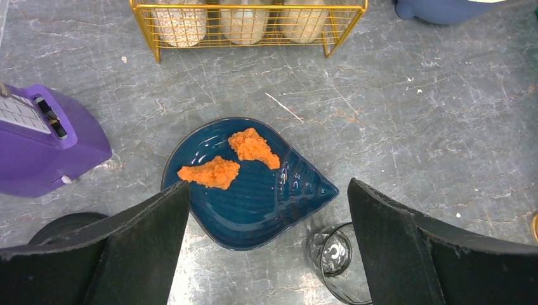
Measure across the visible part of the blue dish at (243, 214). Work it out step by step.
Physical size ≈ 14.7 cm
Edge pixels: (202, 227), (285, 141)
Size in the image = sqrt((285 - 202)^2 + (227 - 141)^2) = 120 px
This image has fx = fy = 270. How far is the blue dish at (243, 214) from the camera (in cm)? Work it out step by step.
Depth = focal length * physical size / size in the image = 270 * 14.7 / 120 = 33.1 cm
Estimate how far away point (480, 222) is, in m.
0.415
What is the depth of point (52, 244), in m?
0.069
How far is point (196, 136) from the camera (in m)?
0.337
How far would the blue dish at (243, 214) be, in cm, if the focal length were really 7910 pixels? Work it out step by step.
Depth = focal length * physical size / size in the image = 7910 * 14.7 / 120 = 969.0 cm
